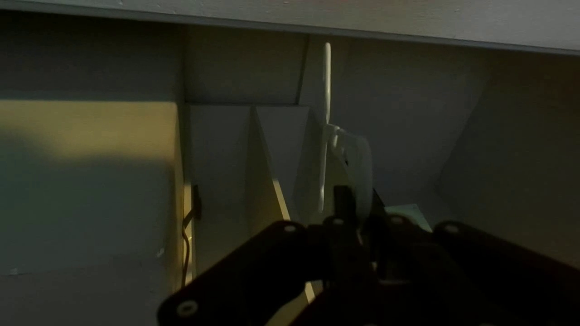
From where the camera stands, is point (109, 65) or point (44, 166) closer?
point (44, 166)

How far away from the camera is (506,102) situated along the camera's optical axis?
1089 millimetres

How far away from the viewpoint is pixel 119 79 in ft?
1.658

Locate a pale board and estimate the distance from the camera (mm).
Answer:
(290, 16), 433 mm

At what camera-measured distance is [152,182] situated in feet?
1.155

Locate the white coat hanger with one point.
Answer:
(360, 156)

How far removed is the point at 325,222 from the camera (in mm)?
129

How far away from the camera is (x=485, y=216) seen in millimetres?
1179

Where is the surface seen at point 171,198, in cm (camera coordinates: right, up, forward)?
(-12.8, -3.6, 35.2)

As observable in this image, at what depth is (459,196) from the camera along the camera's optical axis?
4.229 ft

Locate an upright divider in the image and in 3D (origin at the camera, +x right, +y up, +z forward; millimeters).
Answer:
(263,181), at (-70, -43, 830)

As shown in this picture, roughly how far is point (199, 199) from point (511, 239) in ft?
3.410

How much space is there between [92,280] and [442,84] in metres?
1.144

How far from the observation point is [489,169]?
3.794 feet

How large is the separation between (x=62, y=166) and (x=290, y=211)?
34.68 inches

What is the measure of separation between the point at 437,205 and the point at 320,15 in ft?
3.703

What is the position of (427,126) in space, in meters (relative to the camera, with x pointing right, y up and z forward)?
(0.499, 0.140, 1.218)

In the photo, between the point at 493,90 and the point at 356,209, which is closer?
the point at 356,209

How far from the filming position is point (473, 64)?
110.5 cm
